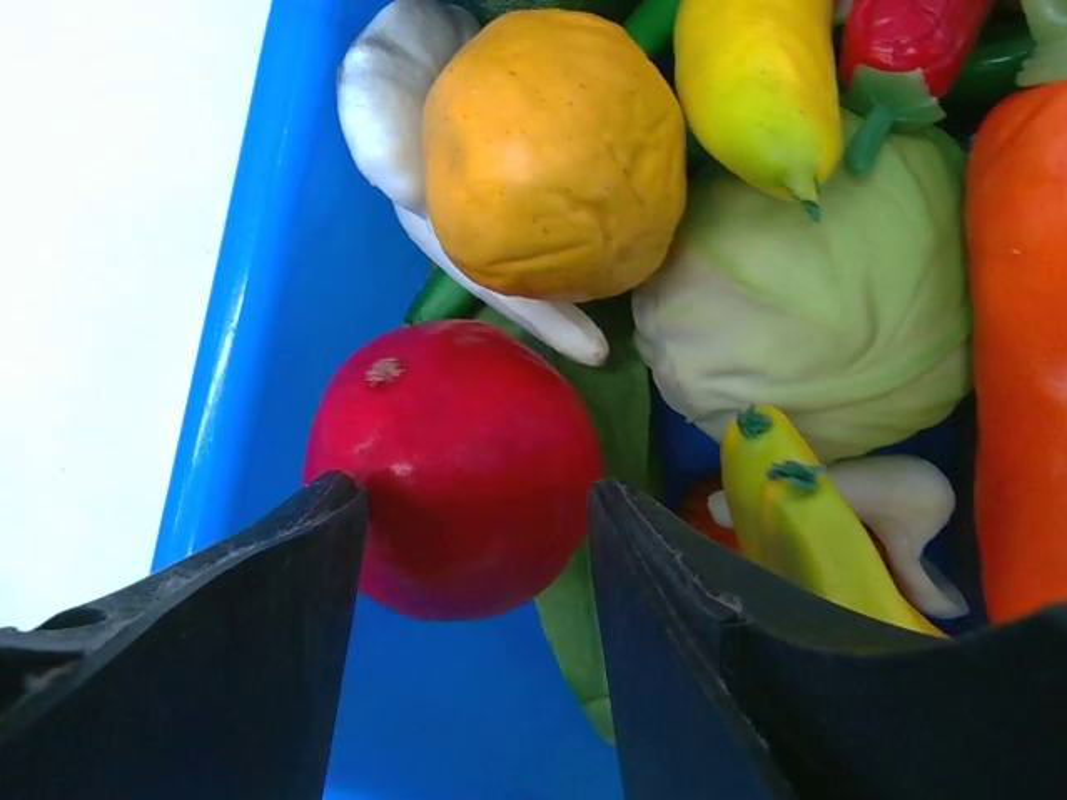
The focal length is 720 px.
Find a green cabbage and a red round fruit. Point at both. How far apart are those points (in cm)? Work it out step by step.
Green cabbage: at (800, 313), depth: about 16.1 cm
Red round fruit: at (455, 426), depth: about 14.4 cm
Offset across the image: about 8.1 cm
Depth offset = 16.1 - 14.4 = 1.7 cm
Distance = sqrt(offset across the image^2 + depth offset^2) = sqrt(8.1^2 + 1.7^2) = 8.3 cm
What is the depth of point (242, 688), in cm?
7.9
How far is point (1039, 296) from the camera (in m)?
0.146
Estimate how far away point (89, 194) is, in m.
0.321
